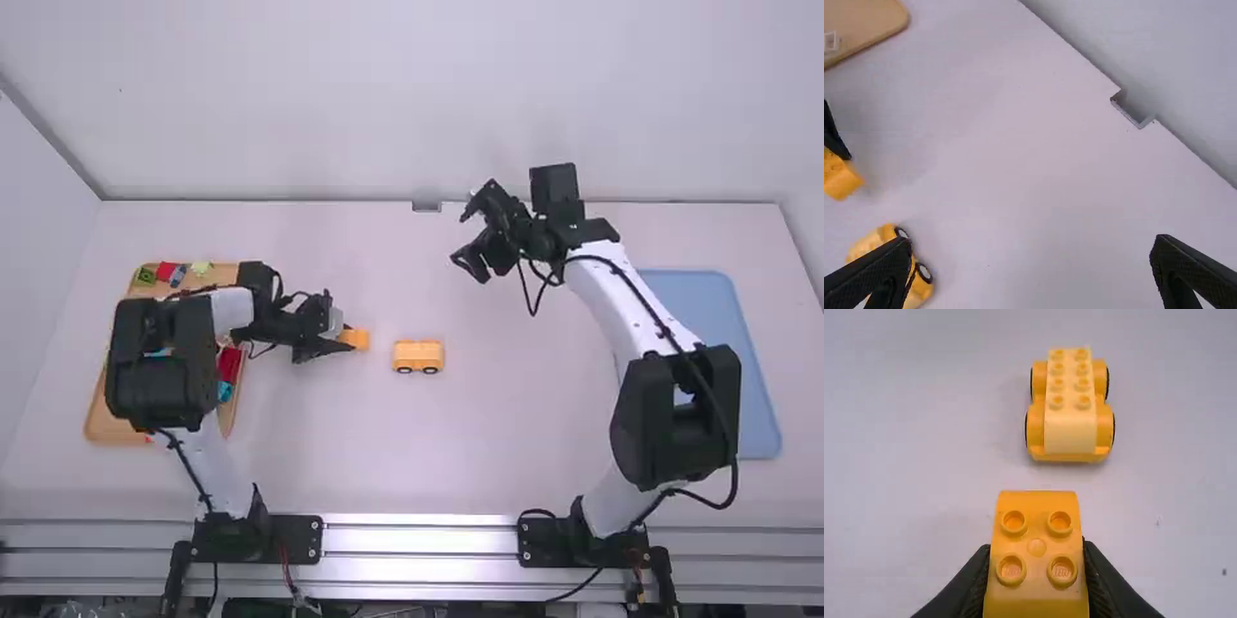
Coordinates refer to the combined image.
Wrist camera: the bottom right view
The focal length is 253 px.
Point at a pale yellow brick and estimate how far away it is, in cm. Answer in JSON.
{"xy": [1070, 438], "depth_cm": 15.4}
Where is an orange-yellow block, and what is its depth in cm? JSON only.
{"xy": [1037, 522], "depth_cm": 9.1}
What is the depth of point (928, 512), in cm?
16.5
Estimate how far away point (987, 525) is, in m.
0.159
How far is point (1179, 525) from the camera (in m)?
0.151
